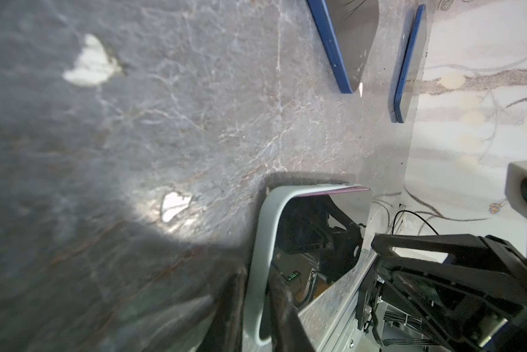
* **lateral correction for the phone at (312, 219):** right
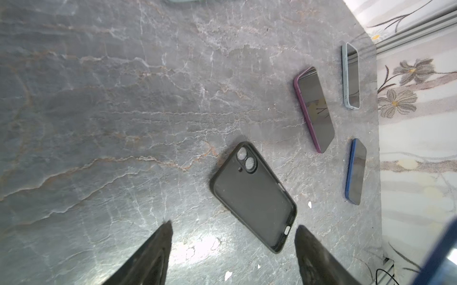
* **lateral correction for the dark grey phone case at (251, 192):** right
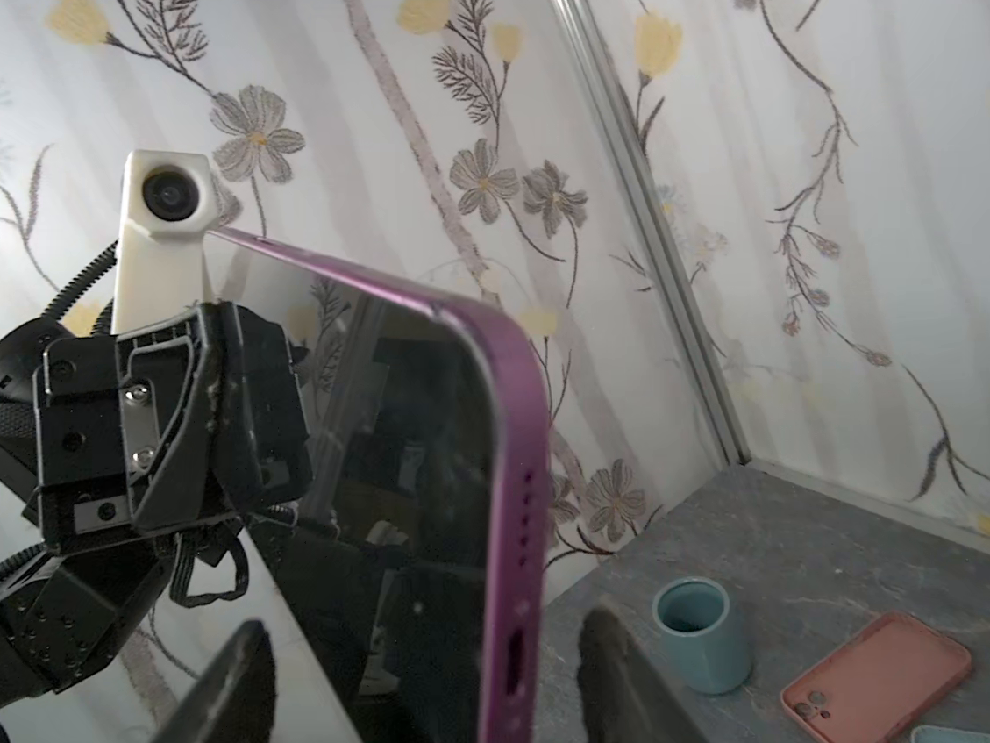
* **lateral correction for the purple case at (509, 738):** right
